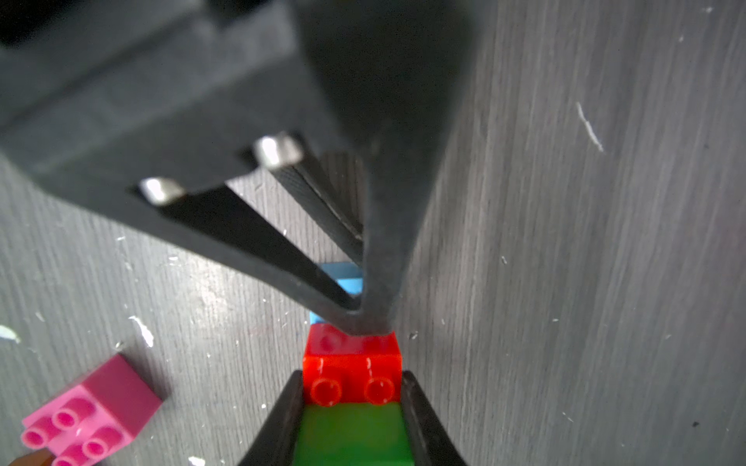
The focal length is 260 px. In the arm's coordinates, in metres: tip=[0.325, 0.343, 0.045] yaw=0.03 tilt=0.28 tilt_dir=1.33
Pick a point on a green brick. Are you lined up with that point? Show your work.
Green brick: pixel (348, 432)
Going straight down, the gripper lands at: (364, 383)
Gap right in the picture ~ -0.006 m
Gap up in the picture ~ 0.004 m
Picture right, in the arm's axes = (cos(yaw), sin(yaw)) = (cos(0.03), sin(0.03)) = (1.000, 0.030)
Picture up, in the arm's axes = (-sin(yaw), cos(yaw)) = (-0.030, 1.000)
Move = gap right * picture right + gap up * picture up = -0.006 * (1.000, 0.030) + 0.004 * (-0.030, 1.000) = (-0.006, 0.004) m
Goal = tip + move = (0.325, 0.343) + (-0.006, 0.004) = (0.319, 0.347) m
Length of the move = sqrt((-0.006)**2 + 0.004**2) = 0.007 m
Lined up (within 0.02 m)? 0.007 < 0.02, so yes
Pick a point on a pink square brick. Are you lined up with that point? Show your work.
Pink square brick: pixel (91, 421)
Going straight down, the gripper lands at: (364, 383)
Gap right in the picture ~ -0.111 m
Gap up in the picture ~ -0.024 m
Picture right, in the arm's axes = (cos(yaw), sin(yaw)) = (cos(0.03), sin(0.03)) = (1.000, 0.030)
Picture up, in the arm's axes = (-sin(yaw), cos(yaw)) = (-0.030, 1.000)
Move = gap right * picture right + gap up * picture up = -0.111 * (1.000, 0.030) + (-0.024) * (-0.030, 1.000) = (-0.110, -0.027) m
Goal = tip + move = (0.325, 0.343) + (-0.110, -0.027) = (0.215, 0.316) m
Length of the move = sqrt((-0.110)**2 + (-0.027)**2) = 0.113 m
Lined up (within 0.02 m)? 0.113 >= 0.02, so no
